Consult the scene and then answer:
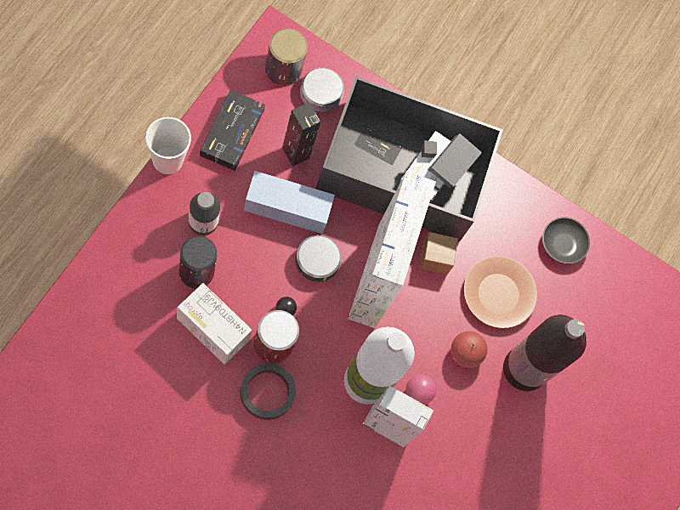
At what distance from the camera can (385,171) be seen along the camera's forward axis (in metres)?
2.547

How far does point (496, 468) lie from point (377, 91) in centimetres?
74.8

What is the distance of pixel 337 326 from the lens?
8.007 feet

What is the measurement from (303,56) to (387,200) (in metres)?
0.321

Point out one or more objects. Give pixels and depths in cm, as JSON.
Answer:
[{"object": "box", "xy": [232, 130], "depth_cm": 250.1}, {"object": "bowl", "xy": [566, 240], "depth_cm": 255.5}]

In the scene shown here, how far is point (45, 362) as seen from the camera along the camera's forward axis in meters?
2.344

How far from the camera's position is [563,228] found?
2.559 m

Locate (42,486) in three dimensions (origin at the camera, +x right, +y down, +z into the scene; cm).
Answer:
(-52.2, 40.7, 227.8)

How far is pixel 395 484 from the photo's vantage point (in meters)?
2.365

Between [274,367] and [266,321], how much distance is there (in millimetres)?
110

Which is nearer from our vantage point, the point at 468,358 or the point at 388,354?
the point at 388,354

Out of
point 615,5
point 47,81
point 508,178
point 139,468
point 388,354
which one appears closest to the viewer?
point 388,354

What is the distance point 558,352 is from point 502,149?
1291mm

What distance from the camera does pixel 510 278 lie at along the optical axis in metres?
2.514

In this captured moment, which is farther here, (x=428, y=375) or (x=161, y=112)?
(x=161, y=112)

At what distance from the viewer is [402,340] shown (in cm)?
212.5

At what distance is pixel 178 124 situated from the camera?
2412 millimetres

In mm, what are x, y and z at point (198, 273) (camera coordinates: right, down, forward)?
(-254, 33, 2327)
